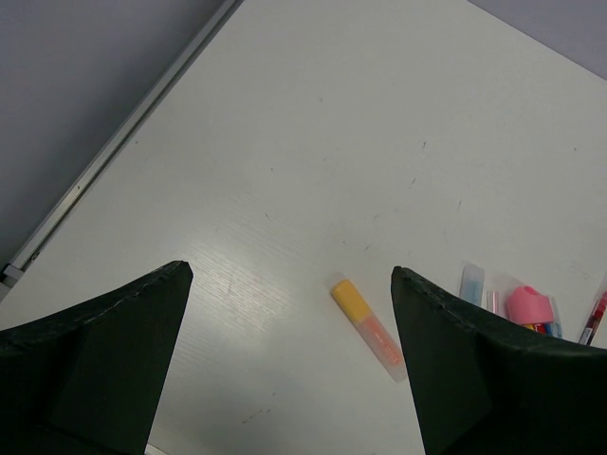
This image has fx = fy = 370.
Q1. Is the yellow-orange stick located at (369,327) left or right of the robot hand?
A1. Right

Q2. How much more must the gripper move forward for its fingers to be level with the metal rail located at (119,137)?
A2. Roughly 0.261 m

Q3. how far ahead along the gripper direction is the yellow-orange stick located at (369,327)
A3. Roughly 0.083 m

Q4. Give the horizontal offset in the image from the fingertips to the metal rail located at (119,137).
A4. 0.204 m left

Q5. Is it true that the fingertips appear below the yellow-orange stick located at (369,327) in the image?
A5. No

